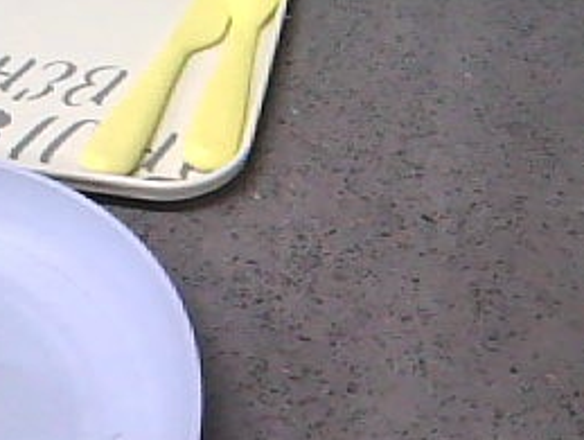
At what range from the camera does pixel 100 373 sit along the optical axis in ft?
1.146

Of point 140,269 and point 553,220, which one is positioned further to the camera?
point 553,220

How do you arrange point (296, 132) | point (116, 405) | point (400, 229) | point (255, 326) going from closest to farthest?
1. point (116, 405)
2. point (255, 326)
3. point (400, 229)
4. point (296, 132)

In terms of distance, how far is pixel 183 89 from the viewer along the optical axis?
46.6cm

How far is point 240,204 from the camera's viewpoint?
0.423m

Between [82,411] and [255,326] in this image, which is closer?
[82,411]

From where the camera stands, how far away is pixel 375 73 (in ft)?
1.607

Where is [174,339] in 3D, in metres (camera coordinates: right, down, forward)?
(-0.035, 0.036, 0.337)

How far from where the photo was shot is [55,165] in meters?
0.426

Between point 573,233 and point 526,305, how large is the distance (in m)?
0.045

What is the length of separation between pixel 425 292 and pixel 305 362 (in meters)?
0.054

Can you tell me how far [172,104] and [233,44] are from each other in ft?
0.159

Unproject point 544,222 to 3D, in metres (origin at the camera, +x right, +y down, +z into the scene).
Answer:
(0.096, 0.001, 0.425)

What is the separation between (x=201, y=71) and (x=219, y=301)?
0.128 metres

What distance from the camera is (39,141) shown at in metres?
0.439

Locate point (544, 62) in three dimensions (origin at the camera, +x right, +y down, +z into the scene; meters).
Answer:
(0.115, -0.072, 0.503)

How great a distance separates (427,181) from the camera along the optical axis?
43.9 centimetres

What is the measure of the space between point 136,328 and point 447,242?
12.7 centimetres

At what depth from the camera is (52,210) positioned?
1.232 feet

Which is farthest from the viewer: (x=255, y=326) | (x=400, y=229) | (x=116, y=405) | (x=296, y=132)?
(x=296, y=132)

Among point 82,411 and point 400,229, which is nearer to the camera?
point 82,411

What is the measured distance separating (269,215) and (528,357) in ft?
0.356

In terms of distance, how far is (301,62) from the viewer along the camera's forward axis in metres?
0.494
